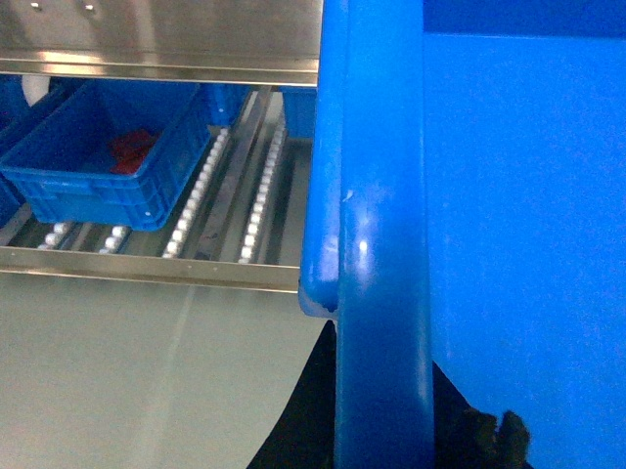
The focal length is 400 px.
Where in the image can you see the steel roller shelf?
(225, 196)

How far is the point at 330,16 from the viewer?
0.082 m

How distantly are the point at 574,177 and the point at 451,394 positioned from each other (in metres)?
0.223

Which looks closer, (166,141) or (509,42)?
(509,42)

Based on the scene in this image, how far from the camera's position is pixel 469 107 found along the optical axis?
0.250 meters

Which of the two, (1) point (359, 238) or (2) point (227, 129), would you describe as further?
(2) point (227, 129)

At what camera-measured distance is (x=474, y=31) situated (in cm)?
26.5

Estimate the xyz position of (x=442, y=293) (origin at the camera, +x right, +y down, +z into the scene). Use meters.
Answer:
(0.065, 0.027, 0.215)

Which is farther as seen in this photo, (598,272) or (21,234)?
(21,234)

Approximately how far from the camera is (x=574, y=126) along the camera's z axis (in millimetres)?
246

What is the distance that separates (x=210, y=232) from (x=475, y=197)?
2.391 ft

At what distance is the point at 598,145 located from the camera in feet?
0.800

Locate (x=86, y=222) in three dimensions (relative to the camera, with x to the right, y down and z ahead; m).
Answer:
(-0.543, -0.049, 0.907)

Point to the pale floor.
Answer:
(116,382)

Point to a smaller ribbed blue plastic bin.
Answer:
[109, 155]

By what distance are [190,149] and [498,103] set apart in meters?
0.910

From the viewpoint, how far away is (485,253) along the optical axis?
0.737 feet

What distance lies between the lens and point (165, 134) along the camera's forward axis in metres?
0.898

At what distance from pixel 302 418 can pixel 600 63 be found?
30.7 cm

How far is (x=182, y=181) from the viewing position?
3.234 ft
